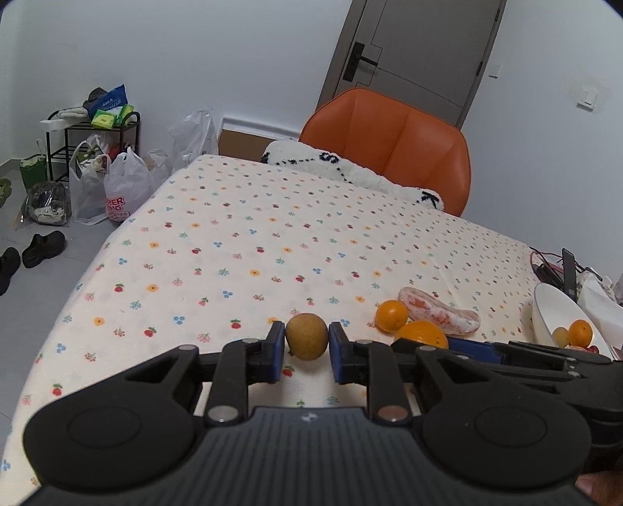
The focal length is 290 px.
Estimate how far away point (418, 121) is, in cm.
72.5
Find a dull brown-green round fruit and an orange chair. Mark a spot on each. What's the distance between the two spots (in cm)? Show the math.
Dull brown-green round fruit: at (306, 336), depth ≈ 15.0 cm
Orange chair: at (389, 144), depth ≈ 75.8 cm
Offset across the image ≈ 43.7 cm
Depth offset = 75.8 - 15.0 = 60.8 cm
Straight-line distance = sqrt(offset across the image^2 + depth offset^2) = sqrt(43.7^2 + 60.8^2) = 74.9 cm
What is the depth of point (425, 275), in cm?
30.2
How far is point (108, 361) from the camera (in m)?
0.131
